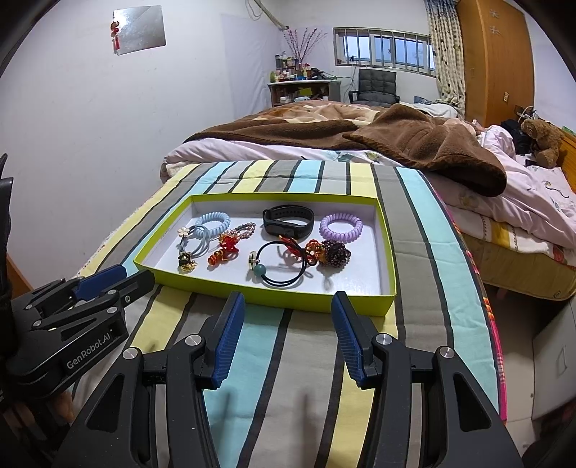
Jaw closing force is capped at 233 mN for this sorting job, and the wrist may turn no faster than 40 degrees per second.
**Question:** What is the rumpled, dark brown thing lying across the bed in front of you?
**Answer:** A blanket

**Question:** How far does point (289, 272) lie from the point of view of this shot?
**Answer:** 23.0 cm.

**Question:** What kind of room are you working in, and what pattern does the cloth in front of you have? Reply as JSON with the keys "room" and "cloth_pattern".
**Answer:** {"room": "bedroom", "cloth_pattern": "striped"}

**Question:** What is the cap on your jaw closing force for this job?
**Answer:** 233 mN

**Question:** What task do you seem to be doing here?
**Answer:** Picking up or sorting bracelets and hair ties

